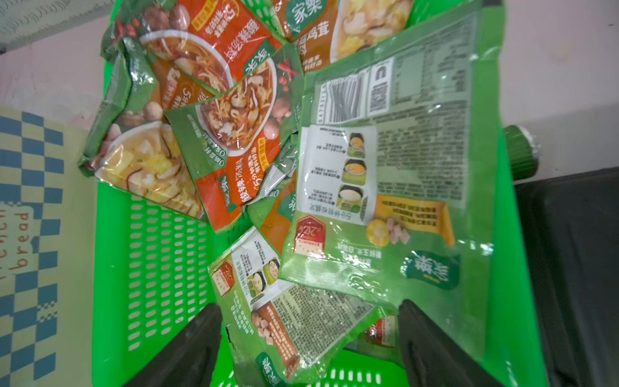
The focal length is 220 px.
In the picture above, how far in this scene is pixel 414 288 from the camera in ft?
0.387

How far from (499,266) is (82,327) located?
10.52 inches

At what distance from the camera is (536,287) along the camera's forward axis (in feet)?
0.430

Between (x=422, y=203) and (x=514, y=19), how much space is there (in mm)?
199

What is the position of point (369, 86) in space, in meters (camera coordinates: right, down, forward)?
(0.040, -0.061, 0.138)

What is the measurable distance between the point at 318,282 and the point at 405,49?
143mm

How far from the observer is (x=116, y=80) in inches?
6.64

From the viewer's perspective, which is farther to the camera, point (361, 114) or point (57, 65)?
point (57, 65)

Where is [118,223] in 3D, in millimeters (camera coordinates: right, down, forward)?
(-147, 25, 169)

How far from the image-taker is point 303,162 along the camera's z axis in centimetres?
15.8

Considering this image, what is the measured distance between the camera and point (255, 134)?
19.8cm

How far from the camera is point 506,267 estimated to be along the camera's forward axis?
0.098m

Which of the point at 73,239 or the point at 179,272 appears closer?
the point at 73,239

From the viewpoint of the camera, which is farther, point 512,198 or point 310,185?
point 310,185

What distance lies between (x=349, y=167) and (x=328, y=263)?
6.1 centimetres

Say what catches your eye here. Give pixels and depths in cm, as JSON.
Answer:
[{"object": "small green packet", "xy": [291, 312], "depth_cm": 16.6}]

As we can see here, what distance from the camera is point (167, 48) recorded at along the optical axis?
0.634 ft

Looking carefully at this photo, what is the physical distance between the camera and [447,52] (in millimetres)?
107
